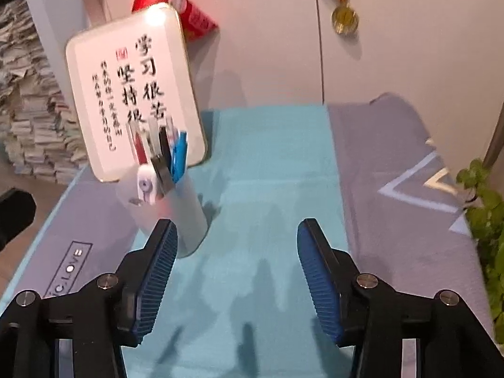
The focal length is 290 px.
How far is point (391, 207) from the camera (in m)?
0.305
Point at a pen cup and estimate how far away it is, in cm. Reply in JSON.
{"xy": [182, 207], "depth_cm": 27.7}
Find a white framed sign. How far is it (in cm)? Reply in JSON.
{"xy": [126, 66], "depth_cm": 39.3}
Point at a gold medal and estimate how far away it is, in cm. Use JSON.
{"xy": [344, 17], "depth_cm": 54.3}
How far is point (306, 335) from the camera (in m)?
0.217
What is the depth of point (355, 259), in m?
0.266
